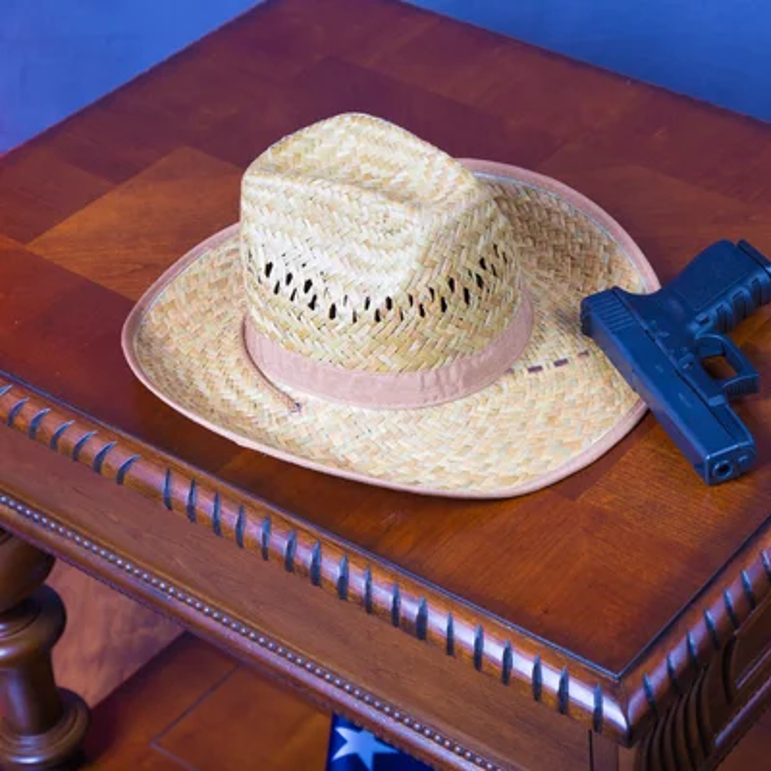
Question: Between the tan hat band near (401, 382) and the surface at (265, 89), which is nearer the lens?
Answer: Going with the tan hat band near (401, 382).

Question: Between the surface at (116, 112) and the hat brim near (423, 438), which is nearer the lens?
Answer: Going with the hat brim near (423, 438).

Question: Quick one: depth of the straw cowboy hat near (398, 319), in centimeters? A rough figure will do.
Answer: The camera is 174 cm from the straw cowboy hat near (398, 319).

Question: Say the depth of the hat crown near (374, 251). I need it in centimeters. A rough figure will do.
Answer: Its depth is about 173 cm.

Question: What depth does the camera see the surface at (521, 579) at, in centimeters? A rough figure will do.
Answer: The surface at (521, 579) sits about 166 cm away.

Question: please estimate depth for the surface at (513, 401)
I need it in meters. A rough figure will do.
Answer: The camera is 1.79 m from the surface at (513, 401).

